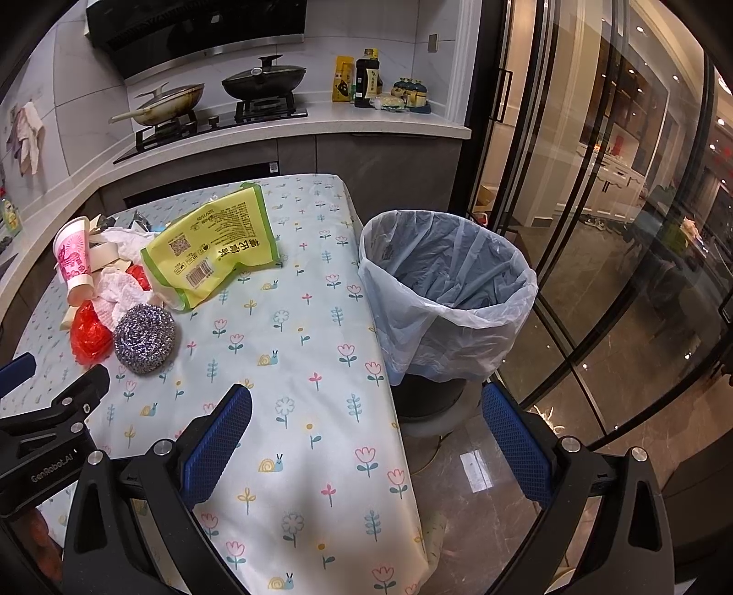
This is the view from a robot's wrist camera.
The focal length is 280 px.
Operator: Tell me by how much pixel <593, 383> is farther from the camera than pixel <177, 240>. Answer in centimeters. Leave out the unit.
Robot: 30.6
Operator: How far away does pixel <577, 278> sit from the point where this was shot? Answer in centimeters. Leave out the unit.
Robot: 57.5
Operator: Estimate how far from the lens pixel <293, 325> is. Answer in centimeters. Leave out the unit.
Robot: 27.3
